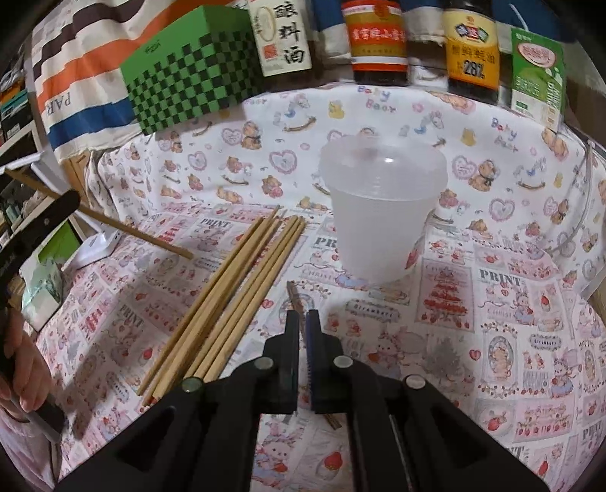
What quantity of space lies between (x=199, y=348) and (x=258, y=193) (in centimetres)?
21.4

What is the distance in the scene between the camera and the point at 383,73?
0.177 m

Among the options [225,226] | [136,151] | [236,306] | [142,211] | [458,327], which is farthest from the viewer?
[142,211]

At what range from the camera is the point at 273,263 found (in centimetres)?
22.4

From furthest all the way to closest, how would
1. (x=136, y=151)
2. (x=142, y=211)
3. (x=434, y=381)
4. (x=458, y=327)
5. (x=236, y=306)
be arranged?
(x=142, y=211) → (x=136, y=151) → (x=236, y=306) → (x=458, y=327) → (x=434, y=381)

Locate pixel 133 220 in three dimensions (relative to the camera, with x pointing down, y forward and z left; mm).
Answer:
(-65, 448, 403)

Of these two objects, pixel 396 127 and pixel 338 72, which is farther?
pixel 338 72

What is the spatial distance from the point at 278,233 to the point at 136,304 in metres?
0.185

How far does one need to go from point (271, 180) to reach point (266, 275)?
0.132m

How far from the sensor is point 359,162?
0.169 metres

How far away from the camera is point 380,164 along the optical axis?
17.8cm

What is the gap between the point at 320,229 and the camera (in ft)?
0.850

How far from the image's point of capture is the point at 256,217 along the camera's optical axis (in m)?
0.286

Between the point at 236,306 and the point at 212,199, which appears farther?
the point at 212,199

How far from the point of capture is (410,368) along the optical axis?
13.2 cm

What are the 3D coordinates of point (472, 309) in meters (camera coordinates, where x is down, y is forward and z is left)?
(0.051, 0.154, -0.143)

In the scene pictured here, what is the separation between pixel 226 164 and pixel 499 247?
0.356m

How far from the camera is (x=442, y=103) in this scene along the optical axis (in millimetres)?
154

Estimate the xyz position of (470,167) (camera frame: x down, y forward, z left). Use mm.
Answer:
(-82, 183, -169)

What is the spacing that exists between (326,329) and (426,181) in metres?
0.126

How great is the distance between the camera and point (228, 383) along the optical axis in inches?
2.59

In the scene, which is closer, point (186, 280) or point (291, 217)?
point (186, 280)

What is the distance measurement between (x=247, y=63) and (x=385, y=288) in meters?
0.287
